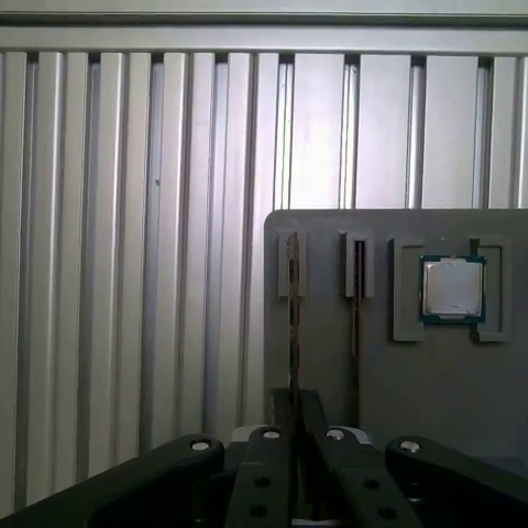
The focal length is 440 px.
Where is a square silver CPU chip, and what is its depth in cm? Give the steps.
Location: (451, 279)
Opposite edges: (453, 256), (453, 321)
Apparent size = 321 − 256 = 65 px
Physical size ≈ 3.6 cm
Distance = focal length × physical size / apparent size = 440 × 3.6 / 65 = 24.4 cm
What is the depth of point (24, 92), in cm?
26.8
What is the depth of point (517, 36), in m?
0.252
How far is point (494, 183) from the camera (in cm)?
25.3
